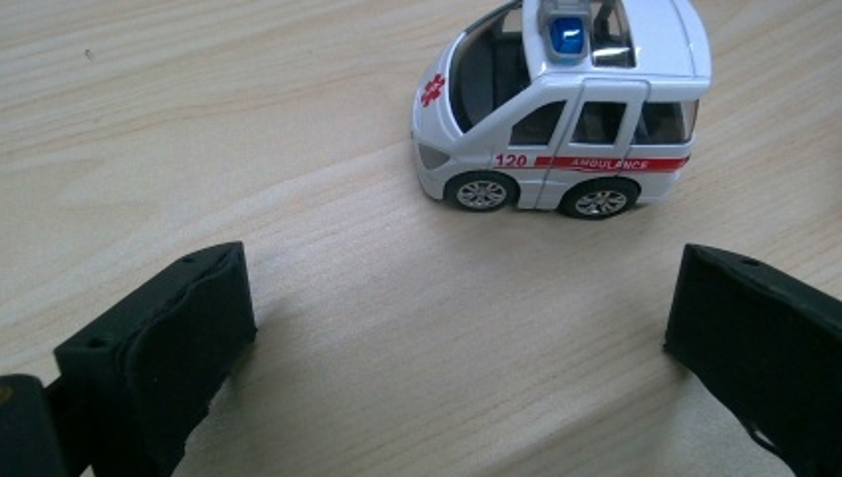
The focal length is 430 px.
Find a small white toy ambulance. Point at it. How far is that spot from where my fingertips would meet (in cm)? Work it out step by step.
Where the fingertips would meet: pixel (457, 267), depth ≈ 11.4 cm
Small white toy ambulance: pixel (562, 88), depth ≈ 7.9 cm
Ahead = object depth − fingertip depth = 7.9 − 11.4 = -3.5 cm
Right of the fingertips ≈ 1.7 cm
Down from the fingertips ≈ -3.5 cm
Straight-line distance = √(ahead² + right² + down²) = √((-3.5)² + 1.7² + (-3.5)²) = 5.2 cm
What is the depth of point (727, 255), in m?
0.076
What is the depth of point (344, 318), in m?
0.099
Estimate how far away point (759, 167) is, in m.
0.116
